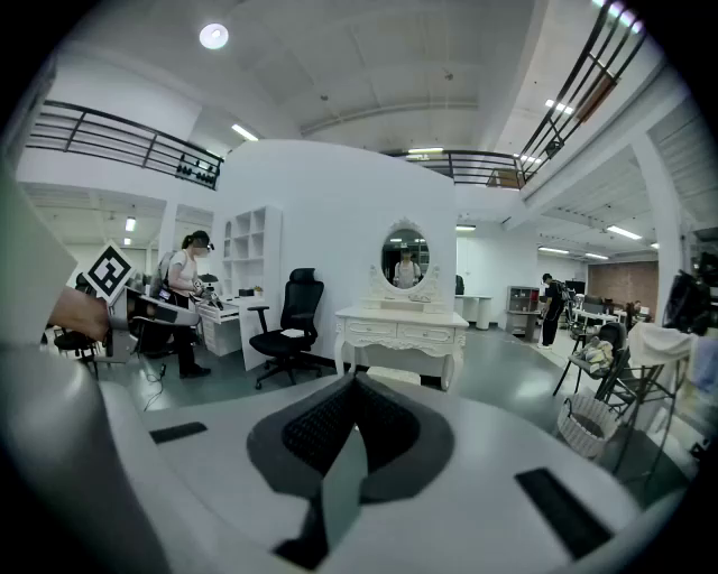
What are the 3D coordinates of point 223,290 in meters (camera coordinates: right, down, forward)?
(-1.985, -0.016, 2.126)

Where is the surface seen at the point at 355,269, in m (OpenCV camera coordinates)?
(-0.033, -0.222, 1.670)

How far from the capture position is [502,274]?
3.391 metres

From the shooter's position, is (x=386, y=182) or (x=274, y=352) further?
(x=386, y=182)

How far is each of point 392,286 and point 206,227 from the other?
363.4 cm

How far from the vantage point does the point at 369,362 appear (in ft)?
5.613

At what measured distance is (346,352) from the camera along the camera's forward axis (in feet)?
5.826

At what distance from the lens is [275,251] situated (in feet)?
6.237

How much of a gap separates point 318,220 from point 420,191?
1098 millimetres

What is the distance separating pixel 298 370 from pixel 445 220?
6.940ft

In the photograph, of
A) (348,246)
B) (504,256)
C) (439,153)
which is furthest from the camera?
(504,256)

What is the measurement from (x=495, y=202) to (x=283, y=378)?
13.730ft

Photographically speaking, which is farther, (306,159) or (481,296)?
(481,296)

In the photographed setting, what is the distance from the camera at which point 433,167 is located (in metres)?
2.777

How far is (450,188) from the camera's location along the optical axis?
4.386 ft

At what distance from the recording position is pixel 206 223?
2528mm

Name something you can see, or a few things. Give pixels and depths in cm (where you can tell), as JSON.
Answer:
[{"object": "table", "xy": [402, 326], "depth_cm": 116.6}, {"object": "stool", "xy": [390, 377]}]

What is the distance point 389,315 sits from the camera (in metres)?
1.268
